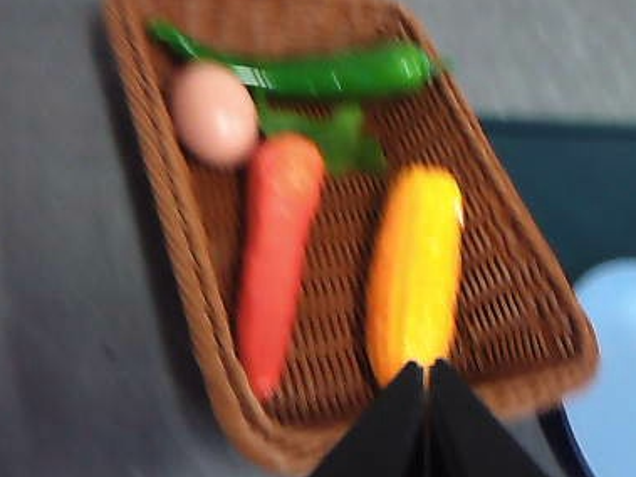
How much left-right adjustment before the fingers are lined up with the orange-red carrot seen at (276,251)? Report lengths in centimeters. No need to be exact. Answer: 7 cm left.
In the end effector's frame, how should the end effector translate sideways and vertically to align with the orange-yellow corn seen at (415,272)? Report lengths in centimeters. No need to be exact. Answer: 1 cm left, 10 cm down.
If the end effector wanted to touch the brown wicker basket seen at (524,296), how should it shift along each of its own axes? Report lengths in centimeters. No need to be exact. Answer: 5 cm right, 12 cm down, 26 cm forward.
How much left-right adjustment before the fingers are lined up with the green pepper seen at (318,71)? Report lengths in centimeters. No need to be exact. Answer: 7 cm left.
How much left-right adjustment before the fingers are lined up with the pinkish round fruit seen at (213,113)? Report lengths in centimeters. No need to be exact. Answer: 11 cm left.
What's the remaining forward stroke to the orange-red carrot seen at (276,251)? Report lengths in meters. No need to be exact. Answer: Approximately 0.23 m.
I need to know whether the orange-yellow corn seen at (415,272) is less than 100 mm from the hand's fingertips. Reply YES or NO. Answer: NO.
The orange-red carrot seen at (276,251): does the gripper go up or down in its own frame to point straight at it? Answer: Down.
